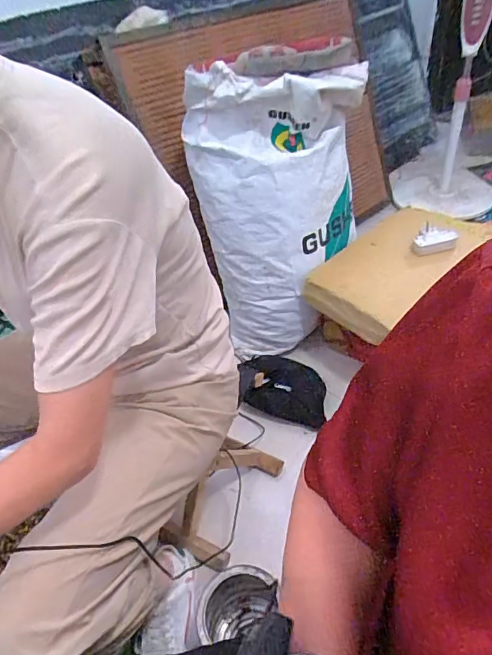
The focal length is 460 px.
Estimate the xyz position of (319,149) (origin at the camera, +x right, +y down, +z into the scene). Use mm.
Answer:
(152, -372, 949)

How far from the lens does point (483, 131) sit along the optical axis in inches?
68.71

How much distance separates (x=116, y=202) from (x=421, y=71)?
2.020 meters

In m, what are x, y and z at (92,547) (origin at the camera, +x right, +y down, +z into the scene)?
(-0.162, 0.233, 0.483)

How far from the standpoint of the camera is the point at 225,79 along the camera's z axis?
0.856 m

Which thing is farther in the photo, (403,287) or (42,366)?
(403,287)

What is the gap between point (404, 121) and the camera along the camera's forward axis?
1.877m

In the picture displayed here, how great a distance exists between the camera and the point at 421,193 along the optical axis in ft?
5.541

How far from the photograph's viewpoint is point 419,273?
1052 millimetres

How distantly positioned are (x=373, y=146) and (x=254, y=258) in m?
1.085

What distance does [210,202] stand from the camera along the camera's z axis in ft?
3.445

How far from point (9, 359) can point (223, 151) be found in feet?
1.921

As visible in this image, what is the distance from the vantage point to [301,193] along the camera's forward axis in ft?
3.327

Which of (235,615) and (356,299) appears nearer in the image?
(235,615)

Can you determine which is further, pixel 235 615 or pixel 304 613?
pixel 235 615

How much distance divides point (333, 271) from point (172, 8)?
31.89 inches

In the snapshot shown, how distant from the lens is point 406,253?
1091 mm

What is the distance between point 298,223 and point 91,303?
0.750m

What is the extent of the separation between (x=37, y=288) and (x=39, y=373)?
0.079 meters

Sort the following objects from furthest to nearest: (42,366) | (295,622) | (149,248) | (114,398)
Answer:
(114,398) → (149,248) → (42,366) → (295,622)

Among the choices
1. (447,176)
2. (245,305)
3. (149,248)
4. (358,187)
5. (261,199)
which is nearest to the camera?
(149,248)

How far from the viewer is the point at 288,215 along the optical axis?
1036 millimetres

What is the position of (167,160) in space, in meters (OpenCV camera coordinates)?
(-0.198, -0.421, 1.151)
